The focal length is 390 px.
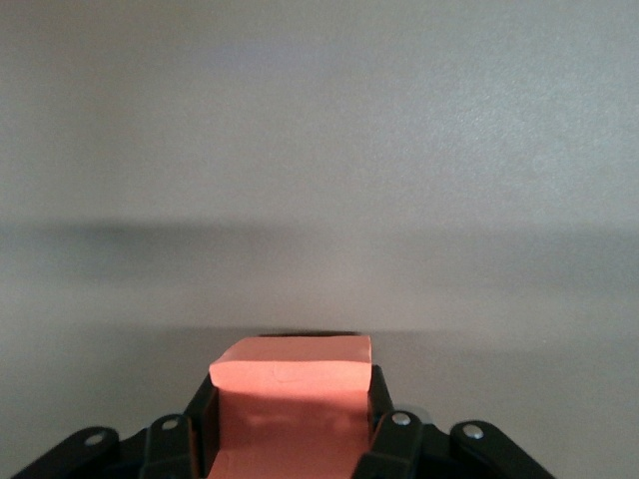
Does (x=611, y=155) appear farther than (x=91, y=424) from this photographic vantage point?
No

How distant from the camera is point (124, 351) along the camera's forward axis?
0.659 ft

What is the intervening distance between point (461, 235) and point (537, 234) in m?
0.04

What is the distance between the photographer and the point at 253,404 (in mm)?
137

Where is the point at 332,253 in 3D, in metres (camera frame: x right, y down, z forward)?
(0.005, 0.006, 0.187)

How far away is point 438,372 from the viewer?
0.632 feet

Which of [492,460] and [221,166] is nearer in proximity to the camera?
[492,460]

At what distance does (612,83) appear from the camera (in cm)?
17.0

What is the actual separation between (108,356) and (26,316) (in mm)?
48

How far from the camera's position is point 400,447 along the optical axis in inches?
3.89

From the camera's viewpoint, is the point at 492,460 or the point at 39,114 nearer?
the point at 492,460

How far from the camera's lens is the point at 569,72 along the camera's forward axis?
0.558 ft

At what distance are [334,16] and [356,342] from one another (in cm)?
14.8

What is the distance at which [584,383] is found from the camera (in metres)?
0.19

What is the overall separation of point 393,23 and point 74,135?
160mm

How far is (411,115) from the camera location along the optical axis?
176 mm

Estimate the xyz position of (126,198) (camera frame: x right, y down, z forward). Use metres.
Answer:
(-0.096, -0.021, 0.189)

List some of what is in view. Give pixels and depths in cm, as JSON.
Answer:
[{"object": "orange block", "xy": [292, 399], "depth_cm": 13.7}]
